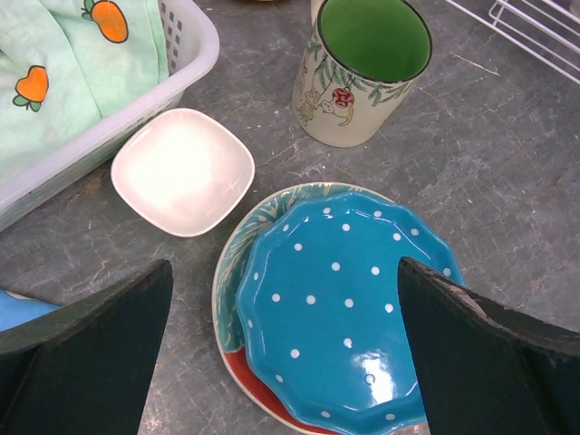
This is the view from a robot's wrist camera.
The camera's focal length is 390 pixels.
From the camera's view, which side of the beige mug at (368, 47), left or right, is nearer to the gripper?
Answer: left
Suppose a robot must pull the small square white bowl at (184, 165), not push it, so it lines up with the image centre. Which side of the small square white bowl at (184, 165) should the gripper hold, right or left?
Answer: right
